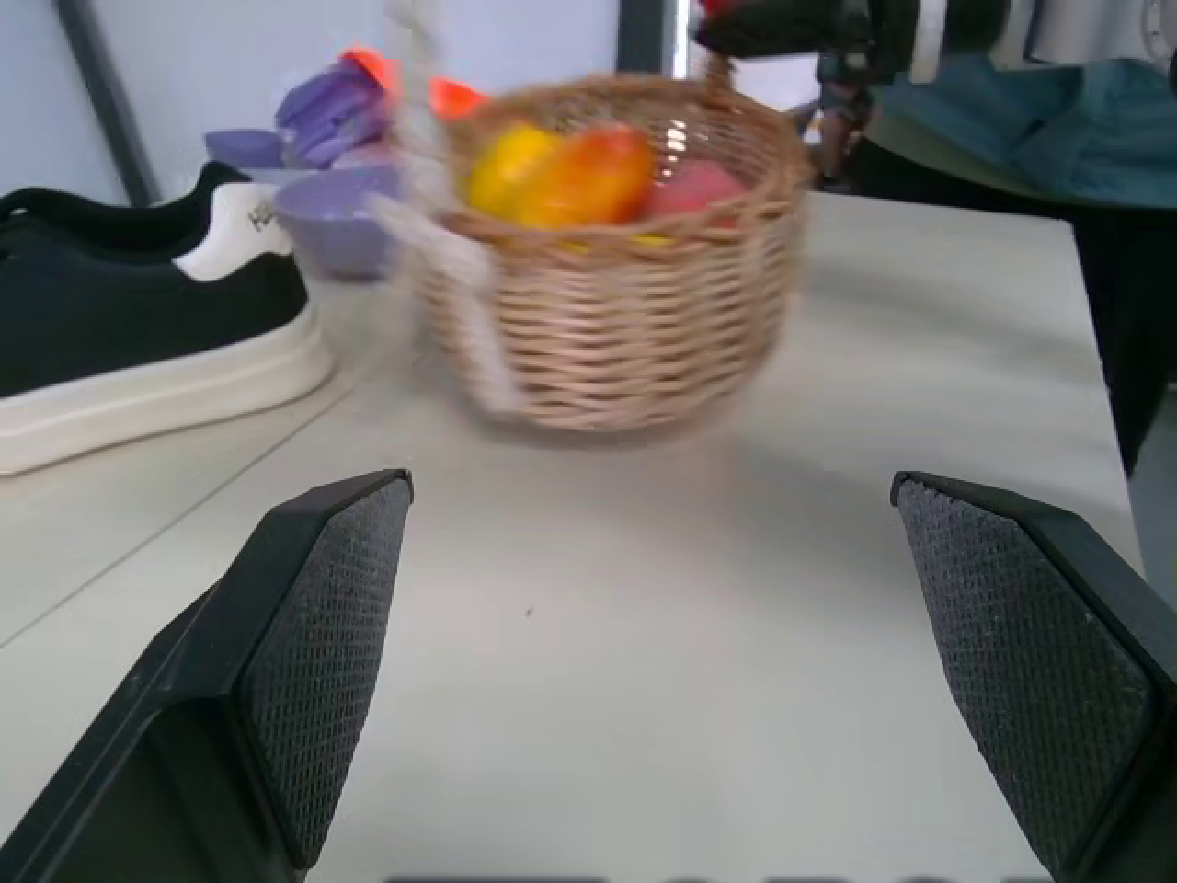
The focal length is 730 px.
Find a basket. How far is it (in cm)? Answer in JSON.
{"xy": [615, 330], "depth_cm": 28.2}
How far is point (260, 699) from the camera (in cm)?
6.0
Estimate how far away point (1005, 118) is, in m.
0.72
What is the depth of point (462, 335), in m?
0.29
